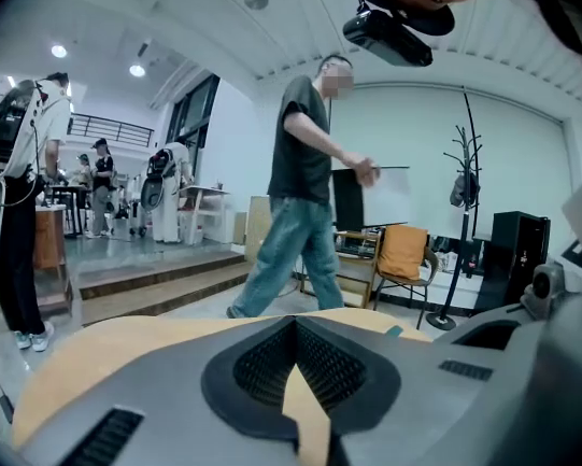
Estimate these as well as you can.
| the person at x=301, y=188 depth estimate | 27.6 in |
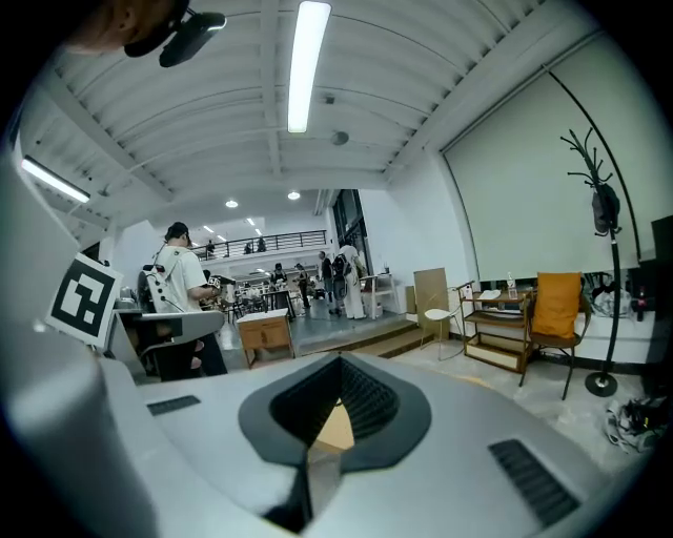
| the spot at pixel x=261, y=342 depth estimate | 66.2 in |
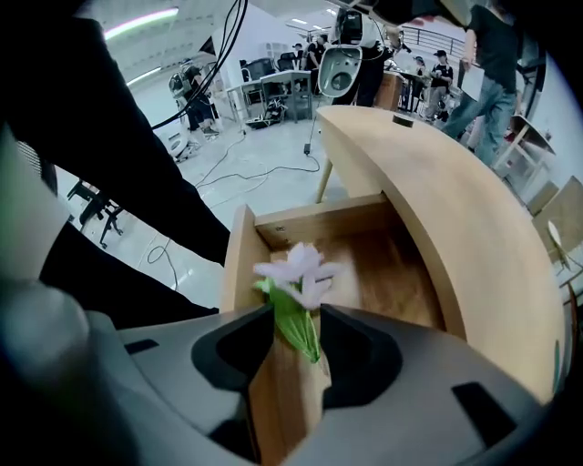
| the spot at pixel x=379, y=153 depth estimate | 6.1 in |
